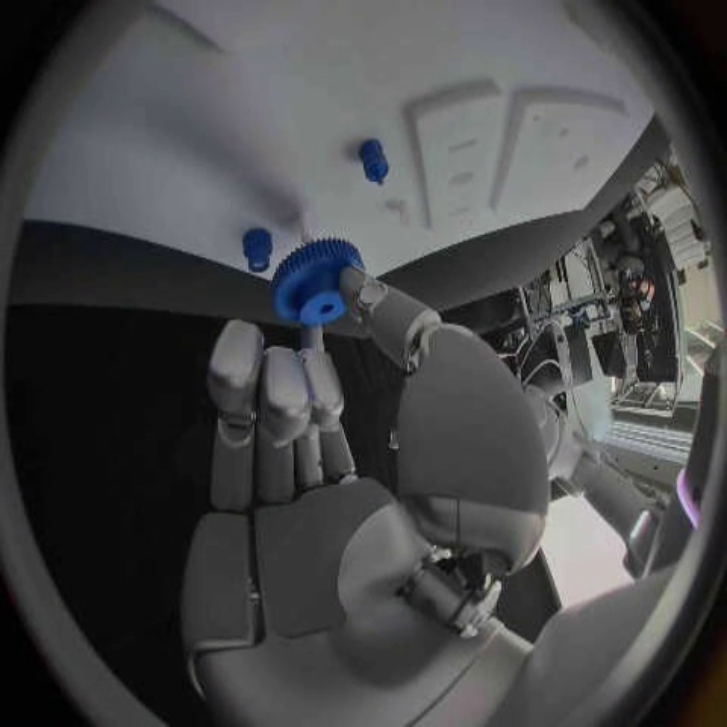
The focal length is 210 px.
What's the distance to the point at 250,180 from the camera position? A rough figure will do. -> I'd estimate 0.09 m.
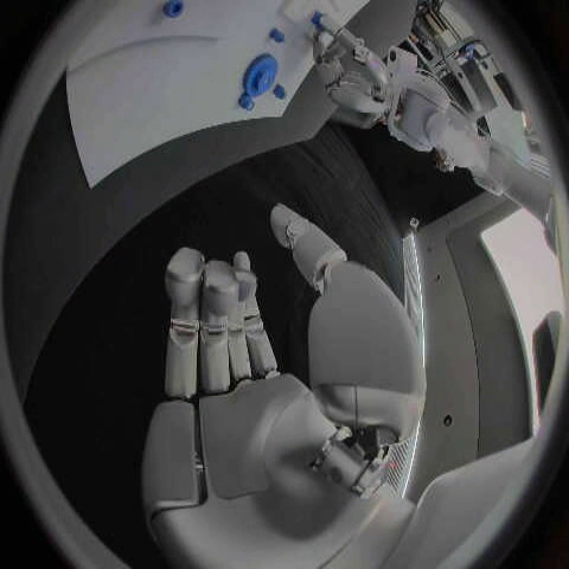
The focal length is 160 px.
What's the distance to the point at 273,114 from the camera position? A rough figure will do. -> I'd estimate 0.28 m.
